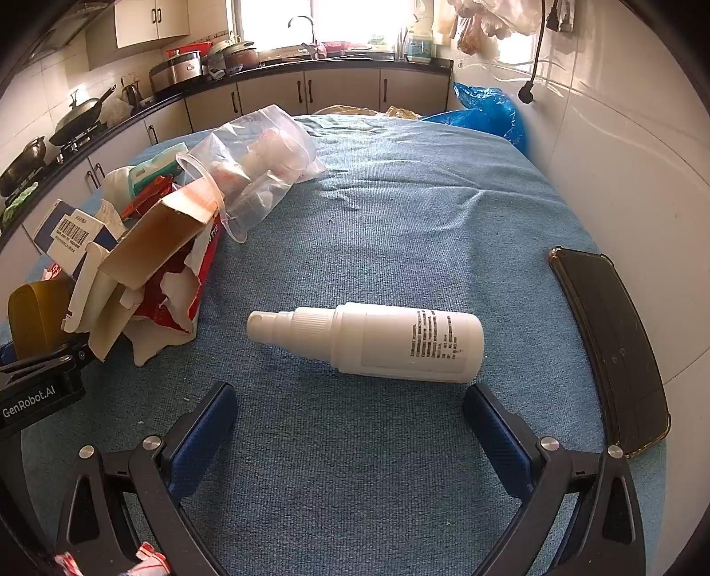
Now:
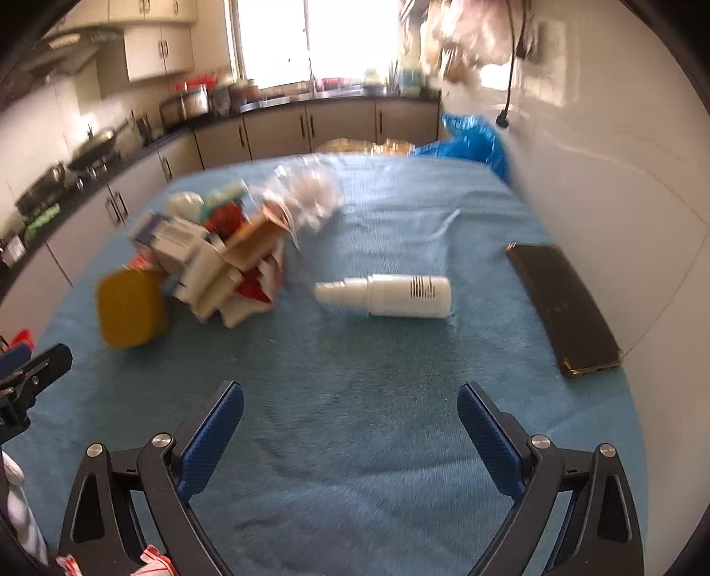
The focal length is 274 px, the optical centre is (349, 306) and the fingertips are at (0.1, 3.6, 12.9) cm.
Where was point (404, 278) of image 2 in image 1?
[401, 312]
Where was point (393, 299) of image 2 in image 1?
[379, 351]
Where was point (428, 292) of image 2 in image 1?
[445, 347]
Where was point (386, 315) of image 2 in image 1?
[367, 374]
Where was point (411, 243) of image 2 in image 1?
[416, 235]
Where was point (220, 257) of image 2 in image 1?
[102, 271]
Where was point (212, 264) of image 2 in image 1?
[98, 279]
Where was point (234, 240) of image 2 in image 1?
[121, 244]
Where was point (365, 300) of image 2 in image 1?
[328, 349]
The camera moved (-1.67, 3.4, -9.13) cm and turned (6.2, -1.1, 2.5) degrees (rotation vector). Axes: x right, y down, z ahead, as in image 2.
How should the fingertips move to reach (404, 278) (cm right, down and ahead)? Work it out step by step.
Same point in image 1: (401, 312)
Lens distortion: small
With the camera's turn undone = (401, 312) rotated by (-6.2, 1.1, -2.5) degrees = (408, 339)
Parallax in y = 339 - 278 = 61 px
Pixels from centre = 339 - 306 = 33 px
Depth = (focal length * move down - pixels from centre * move ahead) / parallax = (274 * 3.4 - 33 * (-9.13)) / 61 = (931.6 - (-301.29)) / 61 = 1232.89 / 61 = 20.2 cm
Right of the camera = (x - centre x) * depth / focal length = (404 - 349) * 20.2 / 274 = 4.1 cm
Down from the camera = (y - centre y) * depth / focal length = (278 - 306) * 20.2 / 274 = -2.1 cm
From the fingertips = (right, down, depth) - fingertips = (4.1, -2.1, 20.2) - (0.1, 3.6, 12.9) = (4.0, -5.7, 7.3) cm
Between the fingers? no
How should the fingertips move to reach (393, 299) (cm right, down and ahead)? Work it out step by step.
Same point in image 1: (379, 351)
Lens distortion: small
With the camera's turn undone = (379, 351) rotated by (-6.2, 1.1, -2.5) degrees = (388, 381)
Parallax in y = 381 - 299 = 82 px
Pixels from centre = 381 - 306 = 75 px
Depth = (focal length * move down - pixels from centre * move ahead) / parallax = (274 * 3.4 - 75 * (-9.13)) / 82 = (931.6 - (-684.75)) / 82 = 1616.35 / 82 = 19.7 cm
Right of the camera = (x - centre x) * depth / focal length = (393 - 349) * 19.7 / 274 = 3.2 cm
Down from the camera = (y - centre y) * depth / focal length = (299 - 306) * 19.7 / 274 = -0.5 cm
From the fingertips = (right, down, depth) - fingertips = (3.2, -0.5, 19.7) - (0.1, 3.6, 12.9) = (3.1, -4.1, 6.8) cm
Between the fingers? no
